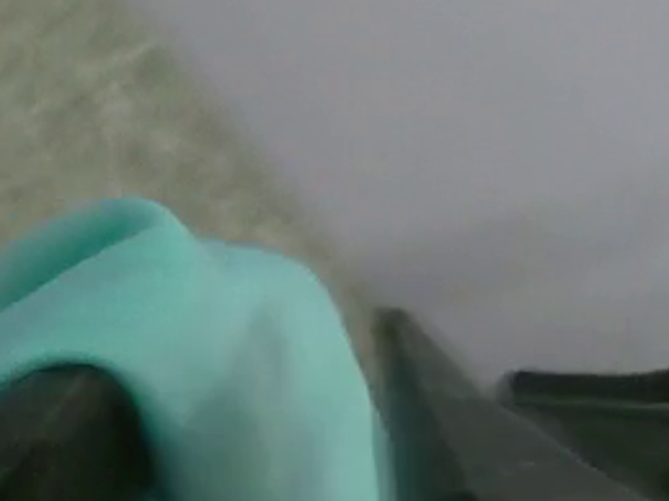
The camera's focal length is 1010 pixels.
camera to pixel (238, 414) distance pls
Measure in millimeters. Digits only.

139

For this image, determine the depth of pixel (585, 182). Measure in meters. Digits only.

0.738

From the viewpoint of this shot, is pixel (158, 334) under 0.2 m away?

Yep.

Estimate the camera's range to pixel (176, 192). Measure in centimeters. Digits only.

80.0

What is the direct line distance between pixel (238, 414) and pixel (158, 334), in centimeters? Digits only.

1.6

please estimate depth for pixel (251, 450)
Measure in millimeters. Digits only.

139

